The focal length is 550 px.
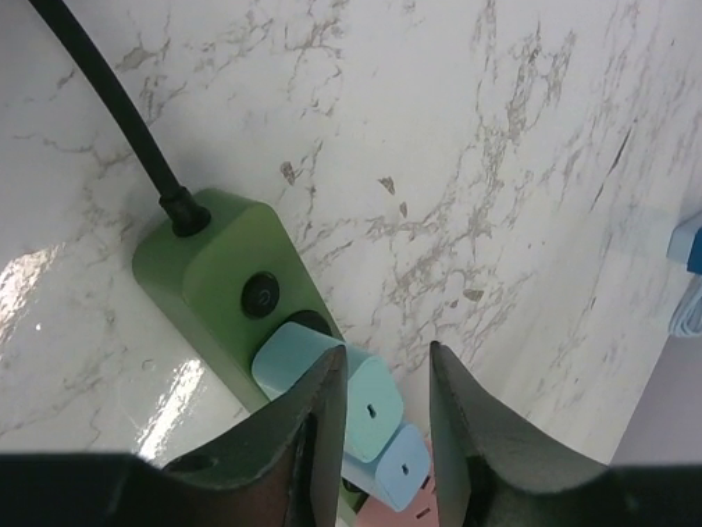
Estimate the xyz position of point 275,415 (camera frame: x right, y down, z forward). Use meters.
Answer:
(-0.013, 0.026, 0.094)

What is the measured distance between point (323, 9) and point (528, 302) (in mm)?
294

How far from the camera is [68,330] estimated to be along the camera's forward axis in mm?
187

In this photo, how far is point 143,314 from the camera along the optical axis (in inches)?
8.04

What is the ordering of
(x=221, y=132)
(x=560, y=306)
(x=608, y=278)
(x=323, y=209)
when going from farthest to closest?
(x=608, y=278)
(x=560, y=306)
(x=323, y=209)
(x=221, y=132)

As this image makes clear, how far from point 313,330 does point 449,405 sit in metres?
0.111

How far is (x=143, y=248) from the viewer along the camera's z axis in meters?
0.193

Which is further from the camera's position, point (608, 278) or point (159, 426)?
point (608, 278)

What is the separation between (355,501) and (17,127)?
21.7 centimetres

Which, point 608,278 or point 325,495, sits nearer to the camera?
point 325,495

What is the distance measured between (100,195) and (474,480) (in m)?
0.159

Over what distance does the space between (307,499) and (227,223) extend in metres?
0.117

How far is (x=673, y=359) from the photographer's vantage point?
0.878m

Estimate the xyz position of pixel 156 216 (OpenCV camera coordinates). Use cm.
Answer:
(-6.8, -1.6, 19.7)

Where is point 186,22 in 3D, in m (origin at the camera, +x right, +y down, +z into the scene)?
(-0.054, -0.079, 0.186)

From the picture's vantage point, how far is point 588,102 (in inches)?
15.86

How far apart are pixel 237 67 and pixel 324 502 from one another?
15.8 cm

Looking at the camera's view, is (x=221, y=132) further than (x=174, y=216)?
Yes

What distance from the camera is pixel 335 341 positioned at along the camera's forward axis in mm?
193

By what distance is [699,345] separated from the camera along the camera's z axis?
86.6cm

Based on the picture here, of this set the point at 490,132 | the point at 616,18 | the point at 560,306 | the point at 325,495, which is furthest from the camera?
the point at 560,306

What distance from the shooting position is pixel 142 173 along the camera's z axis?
19.0 centimetres

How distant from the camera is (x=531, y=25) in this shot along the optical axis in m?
0.322
